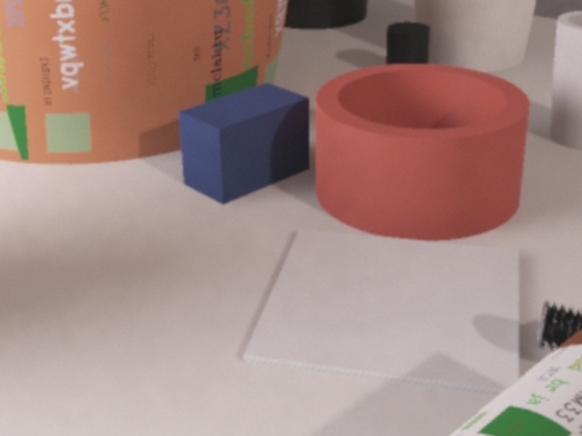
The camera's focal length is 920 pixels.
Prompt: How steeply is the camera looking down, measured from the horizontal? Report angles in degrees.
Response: 28

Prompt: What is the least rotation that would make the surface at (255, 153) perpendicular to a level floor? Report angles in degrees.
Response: 0

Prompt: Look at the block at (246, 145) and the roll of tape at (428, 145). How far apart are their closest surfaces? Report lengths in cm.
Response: 1

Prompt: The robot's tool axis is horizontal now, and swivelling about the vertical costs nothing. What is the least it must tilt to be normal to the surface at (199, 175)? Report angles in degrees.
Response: 0

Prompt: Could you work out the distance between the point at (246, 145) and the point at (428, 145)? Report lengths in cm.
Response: 9

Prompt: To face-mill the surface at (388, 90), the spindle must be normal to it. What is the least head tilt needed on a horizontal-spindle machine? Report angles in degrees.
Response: 0

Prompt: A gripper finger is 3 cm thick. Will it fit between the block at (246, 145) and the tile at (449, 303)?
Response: Yes.

